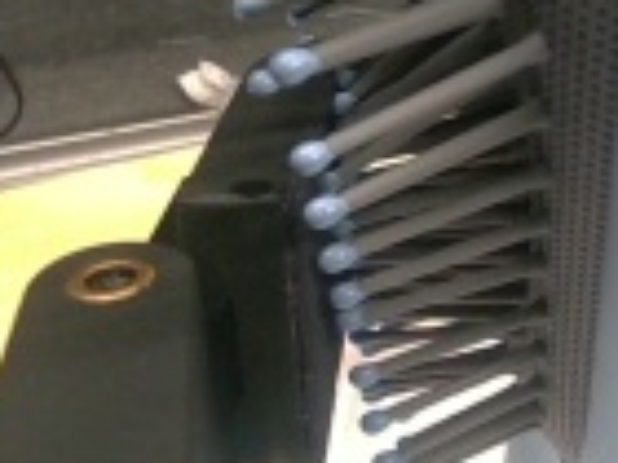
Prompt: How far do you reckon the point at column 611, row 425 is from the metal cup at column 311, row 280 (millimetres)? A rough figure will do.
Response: metal cup not found

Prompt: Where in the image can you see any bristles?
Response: column 403, row 81

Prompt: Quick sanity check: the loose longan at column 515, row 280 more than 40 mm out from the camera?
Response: not in the image

